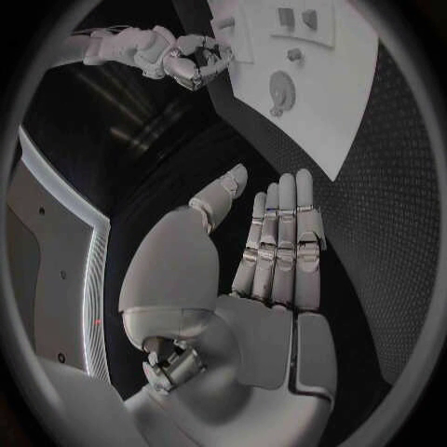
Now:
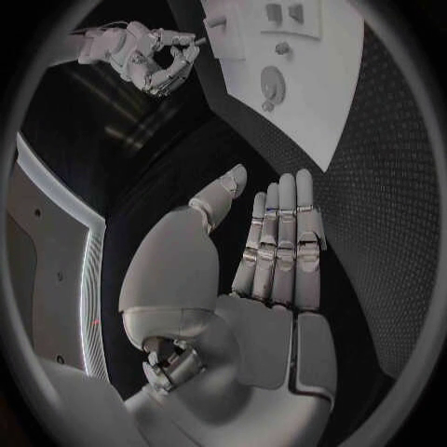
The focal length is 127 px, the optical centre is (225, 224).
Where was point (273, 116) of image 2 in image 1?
[281, 122]
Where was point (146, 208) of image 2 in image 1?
[151, 209]
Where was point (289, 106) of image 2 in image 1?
[297, 113]
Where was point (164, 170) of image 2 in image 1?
[169, 172]
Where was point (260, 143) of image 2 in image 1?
[267, 149]
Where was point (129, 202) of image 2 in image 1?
[134, 203]
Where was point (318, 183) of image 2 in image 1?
[327, 193]
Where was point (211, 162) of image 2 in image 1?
[217, 165]
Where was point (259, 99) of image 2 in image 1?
[267, 104]
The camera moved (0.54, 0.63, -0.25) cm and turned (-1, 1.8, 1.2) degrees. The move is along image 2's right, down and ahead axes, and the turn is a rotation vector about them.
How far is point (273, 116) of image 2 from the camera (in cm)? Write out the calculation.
Same point in image 1: (281, 122)
Lens distortion: too large to triangulate
Depth ≈ 24.0 cm
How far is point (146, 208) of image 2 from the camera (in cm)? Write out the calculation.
Same point in image 1: (151, 209)
Lens distortion: too large to triangulate
Depth ≈ 111.0 cm
